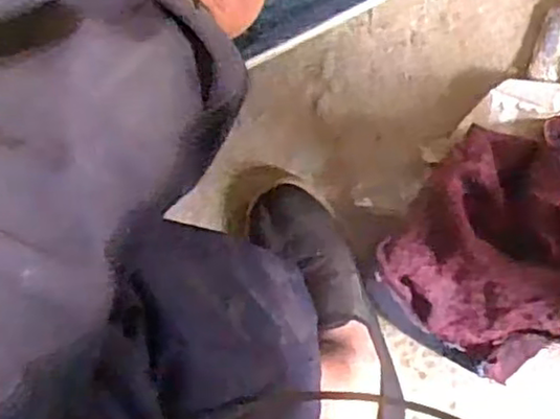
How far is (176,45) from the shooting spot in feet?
0.879

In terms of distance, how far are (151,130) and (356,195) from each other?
0.375 m

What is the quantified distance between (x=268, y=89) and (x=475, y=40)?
0.185 meters

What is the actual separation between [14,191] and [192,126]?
0.275ft

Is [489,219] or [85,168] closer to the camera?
[85,168]

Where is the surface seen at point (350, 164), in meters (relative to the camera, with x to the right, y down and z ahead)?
(0.062, -0.039, 0.621)

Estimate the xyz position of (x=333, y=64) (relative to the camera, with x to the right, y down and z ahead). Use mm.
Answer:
(47, -126, 616)

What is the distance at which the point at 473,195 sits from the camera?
22.70 inches

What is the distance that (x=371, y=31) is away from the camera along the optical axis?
2.000ft

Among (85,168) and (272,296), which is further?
(272,296)

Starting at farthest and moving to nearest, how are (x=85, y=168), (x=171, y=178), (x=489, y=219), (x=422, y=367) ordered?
(x=422, y=367), (x=489, y=219), (x=171, y=178), (x=85, y=168)

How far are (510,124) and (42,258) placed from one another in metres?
0.466

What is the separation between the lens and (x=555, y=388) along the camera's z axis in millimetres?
655

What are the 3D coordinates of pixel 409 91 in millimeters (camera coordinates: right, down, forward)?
(113, -103, 614)

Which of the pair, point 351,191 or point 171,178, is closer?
point 171,178

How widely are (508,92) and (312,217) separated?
196 millimetres

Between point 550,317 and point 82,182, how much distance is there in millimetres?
462

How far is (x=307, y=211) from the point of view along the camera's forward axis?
0.626 metres

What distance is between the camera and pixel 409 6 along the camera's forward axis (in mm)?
602

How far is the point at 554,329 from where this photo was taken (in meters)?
0.582

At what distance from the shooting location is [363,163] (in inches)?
24.34

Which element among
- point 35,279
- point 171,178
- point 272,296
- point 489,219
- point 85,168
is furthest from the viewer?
point 489,219

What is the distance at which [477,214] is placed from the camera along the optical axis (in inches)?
22.78
